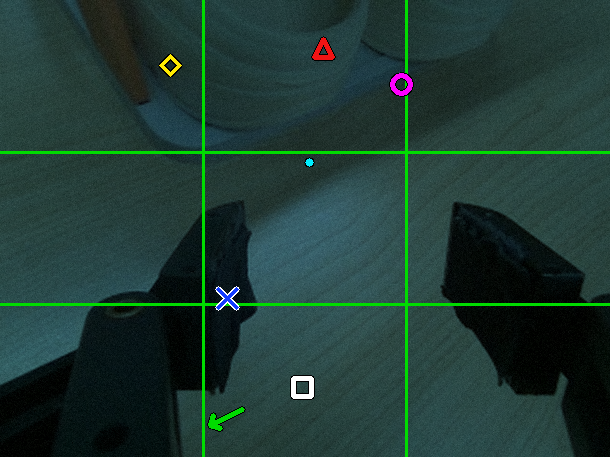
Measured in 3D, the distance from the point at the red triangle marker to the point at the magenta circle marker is 99 mm.
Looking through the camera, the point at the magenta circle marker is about 234 mm away.
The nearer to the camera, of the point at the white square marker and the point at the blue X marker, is the point at the blue X marker.
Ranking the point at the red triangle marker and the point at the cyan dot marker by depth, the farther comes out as the point at the cyan dot marker.
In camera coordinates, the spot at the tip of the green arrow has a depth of 142 mm.
